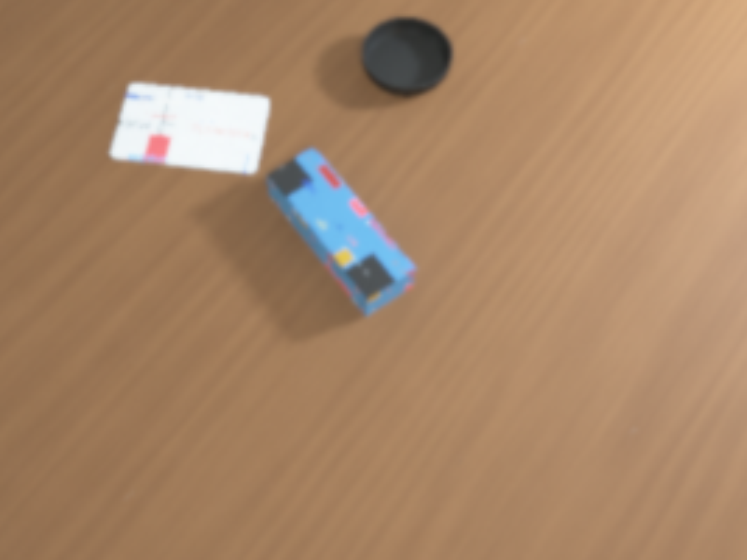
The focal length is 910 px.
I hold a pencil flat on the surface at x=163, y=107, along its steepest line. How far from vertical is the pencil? 90 degrees
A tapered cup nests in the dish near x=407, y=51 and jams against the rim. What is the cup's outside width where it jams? 2.0 inches
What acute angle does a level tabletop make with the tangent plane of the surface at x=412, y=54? 0 degrees
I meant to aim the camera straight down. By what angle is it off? 27 degrees
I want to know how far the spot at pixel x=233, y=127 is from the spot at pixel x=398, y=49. 4.5 inches
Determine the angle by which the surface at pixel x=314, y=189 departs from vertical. 90 degrees
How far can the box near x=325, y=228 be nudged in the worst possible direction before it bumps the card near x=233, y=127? 0.7 inches
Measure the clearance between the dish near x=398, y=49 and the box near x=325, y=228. 2.5 inches
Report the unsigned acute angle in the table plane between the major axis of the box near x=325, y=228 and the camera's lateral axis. 54 degrees
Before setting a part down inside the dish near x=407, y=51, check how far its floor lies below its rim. 0.5 inches
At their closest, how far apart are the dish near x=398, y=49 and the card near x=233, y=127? 2.4 inches
